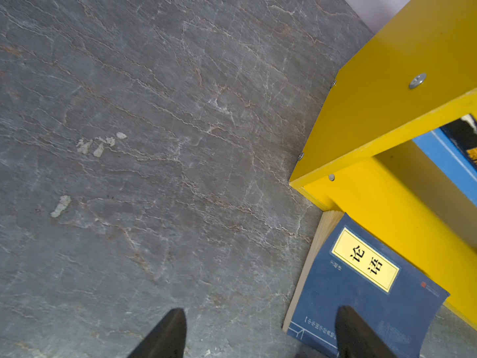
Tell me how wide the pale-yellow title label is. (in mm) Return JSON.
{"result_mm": 30}

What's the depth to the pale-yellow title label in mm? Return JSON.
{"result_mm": 250}

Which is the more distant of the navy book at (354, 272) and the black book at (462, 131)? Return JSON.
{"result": "navy book"}

